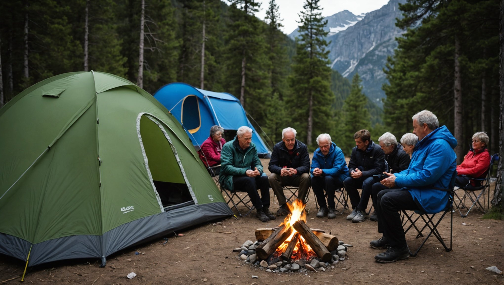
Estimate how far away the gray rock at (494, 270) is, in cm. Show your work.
Edge pixels: (486, 267), (502, 273)
Physical size ≈ 15.7 cm
Size in pixels = sqrt((502 - 486)^2 + (273 - 267)^2) = 17 px
Focal length ≈ 330 px
Distance = focal length * physical size / size in pixels = 330 * 15.7 / 17 = 304.8 cm
